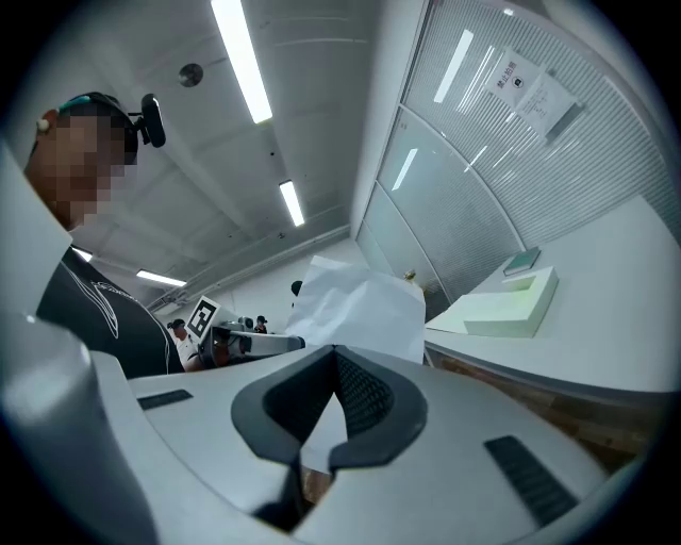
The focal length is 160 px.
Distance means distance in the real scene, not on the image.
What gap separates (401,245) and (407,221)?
0.451 meters

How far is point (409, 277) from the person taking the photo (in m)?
2.037

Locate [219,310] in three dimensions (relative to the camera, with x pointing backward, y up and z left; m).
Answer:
(-0.207, -0.062, 0.181)

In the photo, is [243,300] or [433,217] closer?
[433,217]

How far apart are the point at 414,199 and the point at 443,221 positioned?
17.96 inches

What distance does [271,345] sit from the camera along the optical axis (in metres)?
0.199

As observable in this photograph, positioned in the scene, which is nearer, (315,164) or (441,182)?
(441,182)

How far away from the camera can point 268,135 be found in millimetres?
2089

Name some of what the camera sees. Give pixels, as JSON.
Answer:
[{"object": "paper", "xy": [355, 302]}]

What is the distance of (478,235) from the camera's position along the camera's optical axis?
111.7 centimetres

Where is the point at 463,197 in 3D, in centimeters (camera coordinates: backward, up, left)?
(-110.2, 61.4, -105.4)

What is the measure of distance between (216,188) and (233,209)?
65.8cm

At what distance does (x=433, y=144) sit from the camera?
1089mm

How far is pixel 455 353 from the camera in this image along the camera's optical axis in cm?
43.7

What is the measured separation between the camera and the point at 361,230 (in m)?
3.726

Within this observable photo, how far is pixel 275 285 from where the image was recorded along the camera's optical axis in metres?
4.238

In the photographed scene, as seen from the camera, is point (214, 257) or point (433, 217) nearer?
point (433, 217)

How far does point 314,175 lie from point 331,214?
46.23 inches
